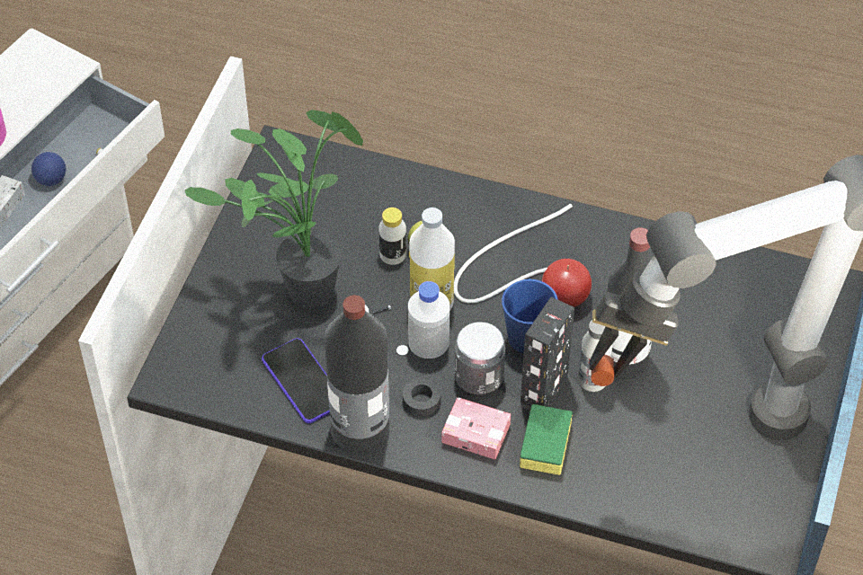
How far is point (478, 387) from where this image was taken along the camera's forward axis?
286.6 cm

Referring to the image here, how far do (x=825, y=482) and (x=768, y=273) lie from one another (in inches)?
20.95

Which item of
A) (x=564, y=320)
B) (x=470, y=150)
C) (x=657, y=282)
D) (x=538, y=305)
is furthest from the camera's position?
(x=470, y=150)

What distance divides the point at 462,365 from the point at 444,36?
193.7 cm

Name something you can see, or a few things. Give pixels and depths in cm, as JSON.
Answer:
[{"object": "box", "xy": [547, 353], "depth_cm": 274.6}]

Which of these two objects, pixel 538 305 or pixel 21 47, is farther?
pixel 21 47

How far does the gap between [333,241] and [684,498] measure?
66.5 centimetres

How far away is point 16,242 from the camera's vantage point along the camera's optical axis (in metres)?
3.535

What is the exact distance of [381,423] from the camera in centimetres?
278.8

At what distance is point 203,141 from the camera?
3.040 metres

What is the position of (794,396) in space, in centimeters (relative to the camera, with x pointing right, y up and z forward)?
(52.8, -15.9, 278.3)

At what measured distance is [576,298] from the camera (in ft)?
9.660

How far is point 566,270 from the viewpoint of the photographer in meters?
2.942

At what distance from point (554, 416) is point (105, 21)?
2245mm

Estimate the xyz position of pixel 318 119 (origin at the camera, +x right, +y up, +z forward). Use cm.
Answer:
(-16.8, 25.2, 285.2)

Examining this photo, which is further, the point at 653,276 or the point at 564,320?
the point at 564,320

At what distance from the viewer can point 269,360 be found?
2.916 meters

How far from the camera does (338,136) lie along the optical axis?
4.439m
